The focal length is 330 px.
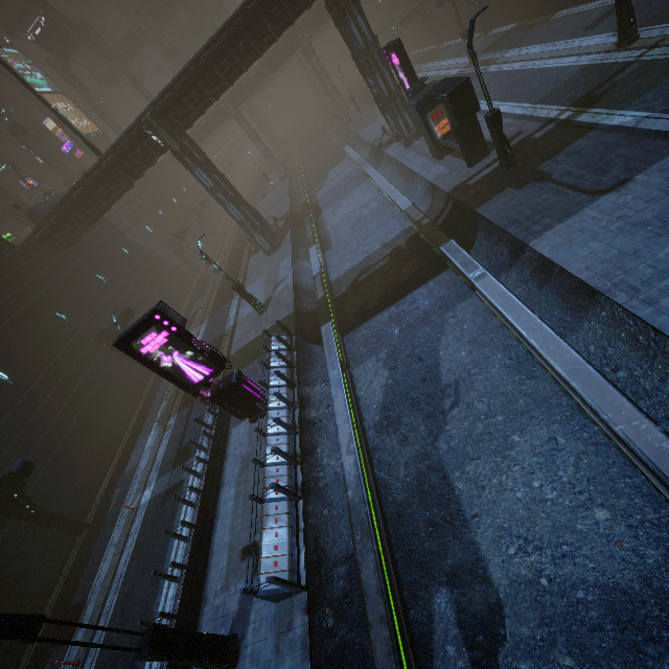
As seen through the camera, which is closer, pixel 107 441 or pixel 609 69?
pixel 609 69

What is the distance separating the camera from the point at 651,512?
6.45 m

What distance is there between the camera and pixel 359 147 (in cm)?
3669

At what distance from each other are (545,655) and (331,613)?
4.54m

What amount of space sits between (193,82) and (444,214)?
17387mm

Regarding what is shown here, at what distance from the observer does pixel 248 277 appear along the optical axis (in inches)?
1104

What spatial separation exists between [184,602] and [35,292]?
2294 cm

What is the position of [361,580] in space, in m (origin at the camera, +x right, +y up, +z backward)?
(0.65, -5.96, -8.10)

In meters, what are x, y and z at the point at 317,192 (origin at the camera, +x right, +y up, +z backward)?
(-1.87, 15.36, -36.28)

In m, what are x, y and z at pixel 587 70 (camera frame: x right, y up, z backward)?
(12.23, 12.74, -16.14)

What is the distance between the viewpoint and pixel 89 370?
2277 cm

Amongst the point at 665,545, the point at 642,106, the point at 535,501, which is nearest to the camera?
the point at 665,545

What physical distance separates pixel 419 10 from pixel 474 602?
53668mm

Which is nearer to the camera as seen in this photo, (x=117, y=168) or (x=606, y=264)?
(x=606, y=264)

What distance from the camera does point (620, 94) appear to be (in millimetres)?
13438

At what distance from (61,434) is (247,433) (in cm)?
1308

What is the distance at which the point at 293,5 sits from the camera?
19.3m

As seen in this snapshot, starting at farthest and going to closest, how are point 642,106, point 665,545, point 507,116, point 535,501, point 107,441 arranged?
point 107,441, point 507,116, point 642,106, point 535,501, point 665,545

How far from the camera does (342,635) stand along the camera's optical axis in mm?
7898

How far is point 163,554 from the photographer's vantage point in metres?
12.4

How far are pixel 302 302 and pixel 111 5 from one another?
81.5 m

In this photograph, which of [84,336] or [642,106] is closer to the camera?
[642,106]

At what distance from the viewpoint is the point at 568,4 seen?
22.9 m
